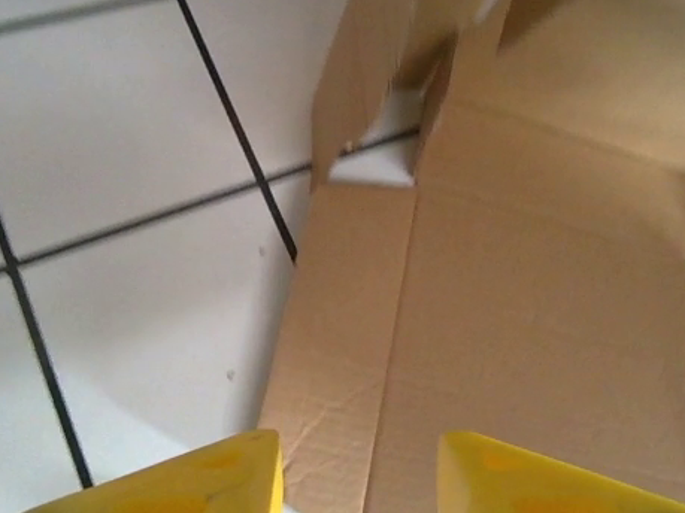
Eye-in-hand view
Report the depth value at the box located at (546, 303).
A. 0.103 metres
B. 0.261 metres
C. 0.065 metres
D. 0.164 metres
B
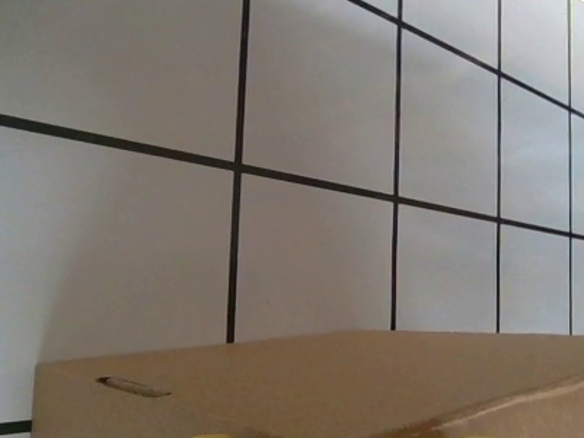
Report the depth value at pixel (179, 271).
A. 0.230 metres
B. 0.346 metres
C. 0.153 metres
A
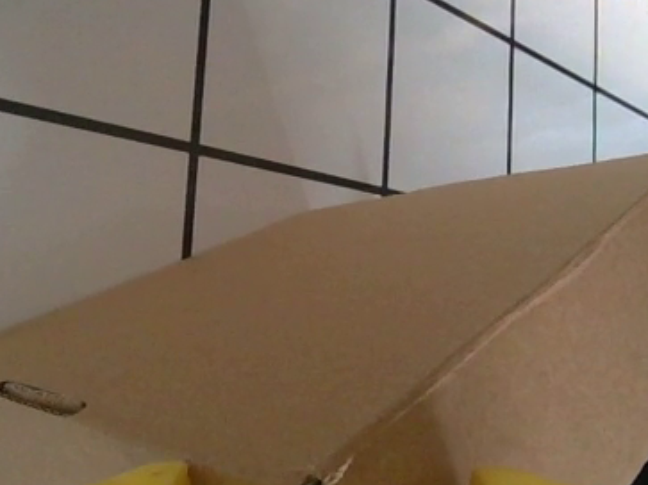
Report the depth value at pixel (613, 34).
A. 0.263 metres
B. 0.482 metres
B
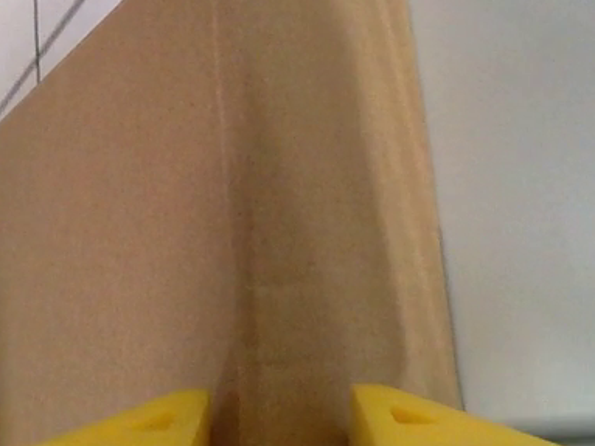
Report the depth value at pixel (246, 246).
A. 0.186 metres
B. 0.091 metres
B
